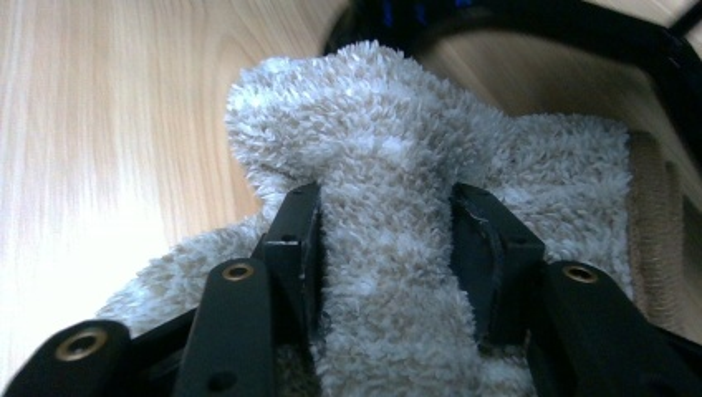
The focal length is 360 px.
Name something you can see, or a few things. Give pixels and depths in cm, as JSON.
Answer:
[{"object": "fluffy beige cloth", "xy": [389, 205], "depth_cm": 8.7}]

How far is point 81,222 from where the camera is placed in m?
0.108

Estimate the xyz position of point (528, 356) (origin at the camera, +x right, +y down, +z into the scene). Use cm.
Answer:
(3.5, 3.1, 7.0)

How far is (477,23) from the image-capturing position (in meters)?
0.210

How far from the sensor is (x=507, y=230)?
0.249ft

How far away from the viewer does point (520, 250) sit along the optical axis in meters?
0.071

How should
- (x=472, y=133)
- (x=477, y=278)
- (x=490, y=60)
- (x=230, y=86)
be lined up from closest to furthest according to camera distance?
(x=477, y=278) < (x=472, y=133) < (x=230, y=86) < (x=490, y=60)

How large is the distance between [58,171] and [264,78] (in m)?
0.072

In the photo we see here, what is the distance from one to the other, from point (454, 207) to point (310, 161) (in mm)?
40

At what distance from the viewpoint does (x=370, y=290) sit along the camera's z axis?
0.262ft

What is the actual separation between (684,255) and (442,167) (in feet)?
0.452

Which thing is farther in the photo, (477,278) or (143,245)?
(143,245)

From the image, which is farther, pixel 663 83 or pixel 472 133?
pixel 663 83

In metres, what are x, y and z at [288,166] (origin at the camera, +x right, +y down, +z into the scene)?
(-0.018, -0.009, 0.104)

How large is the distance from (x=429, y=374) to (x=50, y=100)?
15.1 cm

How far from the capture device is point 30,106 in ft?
0.405

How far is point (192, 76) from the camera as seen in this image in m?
0.146

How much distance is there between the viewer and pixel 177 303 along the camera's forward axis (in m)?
0.082
